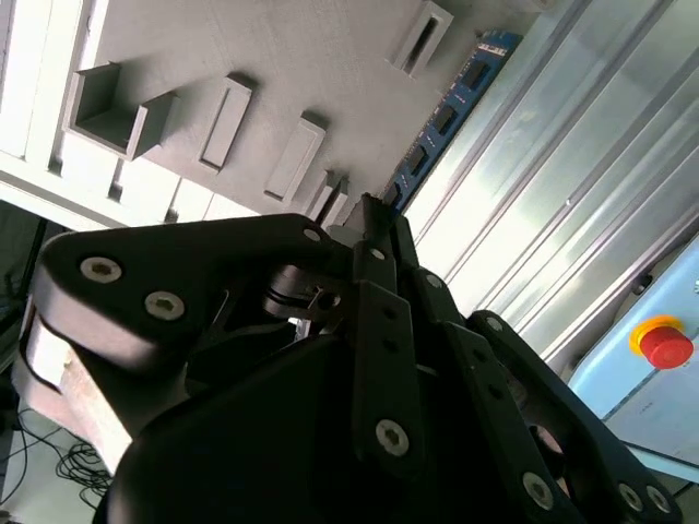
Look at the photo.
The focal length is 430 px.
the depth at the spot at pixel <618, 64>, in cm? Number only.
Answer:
25.3
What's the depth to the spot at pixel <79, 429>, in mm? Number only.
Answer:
75
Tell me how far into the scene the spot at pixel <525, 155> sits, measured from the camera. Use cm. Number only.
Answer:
28.0
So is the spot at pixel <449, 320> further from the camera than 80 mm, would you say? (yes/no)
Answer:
Yes
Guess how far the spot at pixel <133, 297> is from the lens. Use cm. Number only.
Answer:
7.0
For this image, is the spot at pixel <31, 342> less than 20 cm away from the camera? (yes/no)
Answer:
Yes
